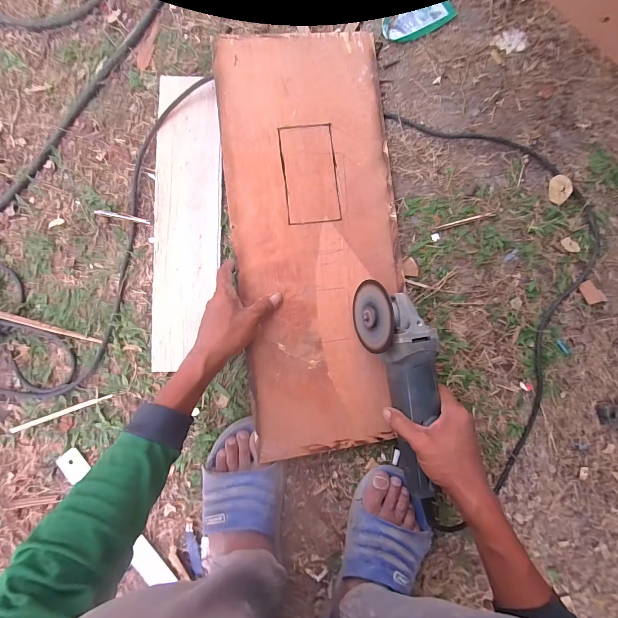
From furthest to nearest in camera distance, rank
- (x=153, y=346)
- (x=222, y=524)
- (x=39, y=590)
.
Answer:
(x=153, y=346)
(x=222, y=524)
(x=39, y=590)

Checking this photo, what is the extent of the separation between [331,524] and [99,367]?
1.397ft

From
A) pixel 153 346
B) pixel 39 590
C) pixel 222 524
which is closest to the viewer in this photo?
pixel 39 590

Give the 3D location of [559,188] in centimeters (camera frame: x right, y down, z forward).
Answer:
(37.8, -18.1, 49.7)

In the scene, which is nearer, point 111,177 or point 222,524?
point 222,524

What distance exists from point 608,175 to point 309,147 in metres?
0.462

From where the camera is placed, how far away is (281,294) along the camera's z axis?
478mm

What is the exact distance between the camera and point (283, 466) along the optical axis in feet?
1.590

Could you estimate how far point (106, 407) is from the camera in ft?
1.652

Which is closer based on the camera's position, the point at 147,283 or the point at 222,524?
the point at 222,524

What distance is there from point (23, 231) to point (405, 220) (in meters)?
0.594

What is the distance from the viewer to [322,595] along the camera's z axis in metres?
0.483

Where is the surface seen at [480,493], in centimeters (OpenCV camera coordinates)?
(18.6, 20.0, 35.5)

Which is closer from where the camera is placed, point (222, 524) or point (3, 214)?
point (222, 524)

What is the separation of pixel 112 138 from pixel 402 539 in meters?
0.728

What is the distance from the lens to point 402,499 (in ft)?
1.529

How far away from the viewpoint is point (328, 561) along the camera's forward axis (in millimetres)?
485

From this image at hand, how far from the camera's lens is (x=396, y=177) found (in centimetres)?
51.7

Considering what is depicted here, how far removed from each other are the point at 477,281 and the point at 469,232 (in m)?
0.076

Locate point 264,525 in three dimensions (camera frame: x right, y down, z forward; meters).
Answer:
(-0.060, 0.291, 0.442)

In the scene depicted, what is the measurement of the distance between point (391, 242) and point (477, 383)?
0.254 meters

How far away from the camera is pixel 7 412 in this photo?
0.498m

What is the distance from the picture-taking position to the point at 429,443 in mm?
386
